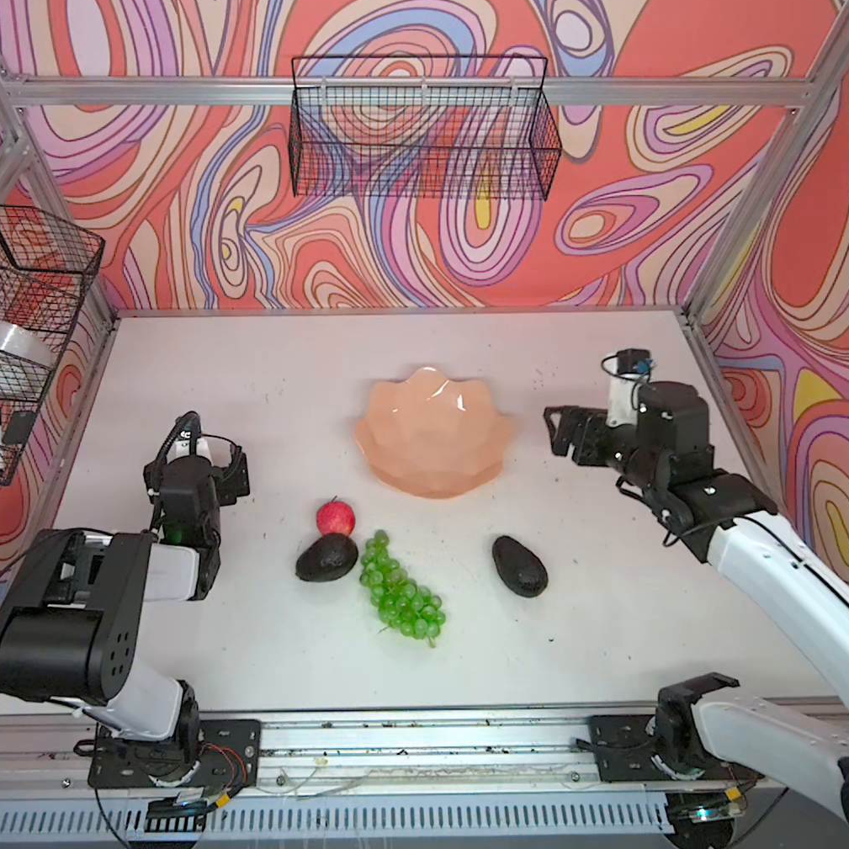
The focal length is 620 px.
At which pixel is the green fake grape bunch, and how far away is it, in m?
(414, 610), 0.822 m
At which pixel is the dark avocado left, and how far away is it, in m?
(328, 557), 0.854 m
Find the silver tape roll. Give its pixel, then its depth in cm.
(34, 347), 75.3 cm
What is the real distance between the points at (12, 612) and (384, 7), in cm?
84.8
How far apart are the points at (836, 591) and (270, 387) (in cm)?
85.1
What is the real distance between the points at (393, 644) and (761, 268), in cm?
88.8
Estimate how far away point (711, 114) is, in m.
0.985
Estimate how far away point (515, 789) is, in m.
0.732
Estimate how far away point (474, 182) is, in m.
1.072
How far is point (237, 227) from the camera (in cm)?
112.7
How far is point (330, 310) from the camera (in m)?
1.284
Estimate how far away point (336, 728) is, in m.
0.775
